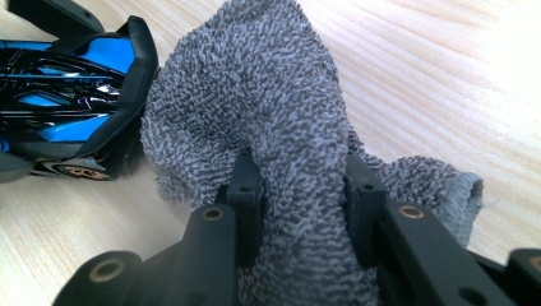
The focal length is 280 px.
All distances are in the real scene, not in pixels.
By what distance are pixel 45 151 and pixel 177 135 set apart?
5.7 centimetres

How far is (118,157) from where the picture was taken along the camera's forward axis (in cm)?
11.9

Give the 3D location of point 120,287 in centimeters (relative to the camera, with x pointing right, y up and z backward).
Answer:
(-2.7, -2.4, -4.9)

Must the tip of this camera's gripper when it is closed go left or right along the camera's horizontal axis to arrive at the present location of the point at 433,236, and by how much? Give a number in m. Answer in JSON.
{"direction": "right", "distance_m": 0.026}

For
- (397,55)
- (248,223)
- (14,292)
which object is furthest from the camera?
(397,55)

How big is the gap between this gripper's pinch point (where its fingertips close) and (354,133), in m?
0.035

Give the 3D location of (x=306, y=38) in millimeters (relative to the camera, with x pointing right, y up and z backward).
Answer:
(13, 39, -95)

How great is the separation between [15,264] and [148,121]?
0.299ft

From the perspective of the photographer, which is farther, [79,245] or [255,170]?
[79,245]

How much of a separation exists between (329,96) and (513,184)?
3.56 inches

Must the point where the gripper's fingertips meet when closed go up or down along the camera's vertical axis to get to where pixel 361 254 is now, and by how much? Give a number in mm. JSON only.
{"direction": "down", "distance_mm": 20}

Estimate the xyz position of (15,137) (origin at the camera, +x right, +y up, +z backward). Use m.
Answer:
(-0.101, 0.006, -0.110)

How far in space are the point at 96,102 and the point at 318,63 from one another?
0.092 m

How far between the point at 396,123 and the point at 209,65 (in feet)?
0.287

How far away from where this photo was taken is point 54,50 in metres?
0.125

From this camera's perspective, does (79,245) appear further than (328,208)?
Yes

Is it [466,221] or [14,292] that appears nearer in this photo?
[466,221]

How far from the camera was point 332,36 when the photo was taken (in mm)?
152

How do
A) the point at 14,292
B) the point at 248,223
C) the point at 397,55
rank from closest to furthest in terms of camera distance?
the point at 248,223
the point at 14,292
the point at 397,55

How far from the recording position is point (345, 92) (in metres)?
0.137

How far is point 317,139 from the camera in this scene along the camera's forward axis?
79 millimetres

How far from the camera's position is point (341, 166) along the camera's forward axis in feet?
0.260

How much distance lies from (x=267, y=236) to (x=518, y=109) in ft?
0.431

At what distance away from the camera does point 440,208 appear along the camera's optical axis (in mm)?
83

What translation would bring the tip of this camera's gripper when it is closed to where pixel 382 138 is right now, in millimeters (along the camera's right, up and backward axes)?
(42, 13, -13)

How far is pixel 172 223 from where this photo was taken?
4.58 inches

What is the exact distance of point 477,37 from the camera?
0.143 meters
